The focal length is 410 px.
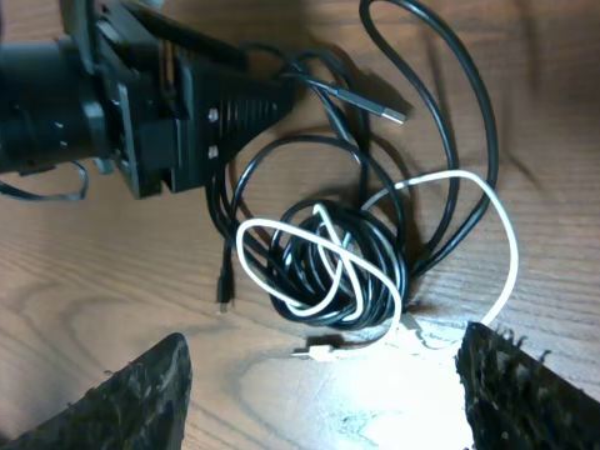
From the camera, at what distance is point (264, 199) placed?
274mm

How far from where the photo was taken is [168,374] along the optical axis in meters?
0.084

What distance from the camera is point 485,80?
0.201m

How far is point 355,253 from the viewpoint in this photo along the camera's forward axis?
0.734 ft

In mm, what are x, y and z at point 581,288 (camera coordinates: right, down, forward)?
(131, 29, 182)

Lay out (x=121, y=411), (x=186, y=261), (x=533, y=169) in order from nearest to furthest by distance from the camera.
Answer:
1. (x=121, y=411)
2. (x=533, y=169)
3. (x=186, y=261)

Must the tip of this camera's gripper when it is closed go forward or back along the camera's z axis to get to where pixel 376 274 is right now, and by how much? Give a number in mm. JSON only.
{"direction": "forward", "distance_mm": 111}

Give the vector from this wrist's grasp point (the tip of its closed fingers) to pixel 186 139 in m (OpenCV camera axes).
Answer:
(-0.056, -0.075, 0.097)

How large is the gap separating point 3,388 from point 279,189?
17.02 inches

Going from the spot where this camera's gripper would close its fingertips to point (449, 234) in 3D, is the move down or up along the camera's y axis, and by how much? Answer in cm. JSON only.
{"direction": "up", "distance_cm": 2.9}

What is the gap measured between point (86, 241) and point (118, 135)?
224 millimetres

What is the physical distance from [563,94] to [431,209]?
0.081 meters

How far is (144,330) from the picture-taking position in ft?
1.120

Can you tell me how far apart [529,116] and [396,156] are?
68 mm

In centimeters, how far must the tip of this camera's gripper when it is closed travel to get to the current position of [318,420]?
18.6

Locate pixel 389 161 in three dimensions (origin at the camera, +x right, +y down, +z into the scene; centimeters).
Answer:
(5.1, -3.6, 22.9)

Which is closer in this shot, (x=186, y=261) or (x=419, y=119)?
(x=419, y=119)

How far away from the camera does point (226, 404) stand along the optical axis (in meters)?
0.297

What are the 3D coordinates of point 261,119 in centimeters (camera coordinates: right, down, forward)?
(-2.1, -5.9, 22.9)

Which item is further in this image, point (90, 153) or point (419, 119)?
point (419, 119)

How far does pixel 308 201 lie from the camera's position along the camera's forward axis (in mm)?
252

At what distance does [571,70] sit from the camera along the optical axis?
182 millimetres

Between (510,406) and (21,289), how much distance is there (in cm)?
50.2

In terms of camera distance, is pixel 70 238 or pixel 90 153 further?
pixel 70 238

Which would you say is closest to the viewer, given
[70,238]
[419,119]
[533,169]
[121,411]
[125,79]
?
[121,411]

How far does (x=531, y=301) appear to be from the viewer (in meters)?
0.193

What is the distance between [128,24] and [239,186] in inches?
4.50
